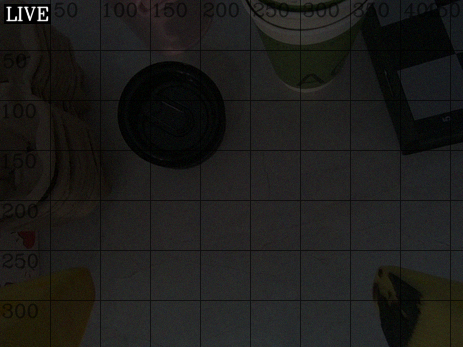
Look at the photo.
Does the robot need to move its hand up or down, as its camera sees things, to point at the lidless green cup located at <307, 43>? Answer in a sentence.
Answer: Head up to aim at the lidless green cup located at <307, 43>.
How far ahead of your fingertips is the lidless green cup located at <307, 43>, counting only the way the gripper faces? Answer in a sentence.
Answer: That'd be 134 millimeters.
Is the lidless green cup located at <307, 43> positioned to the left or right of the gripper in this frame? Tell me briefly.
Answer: Should be right.
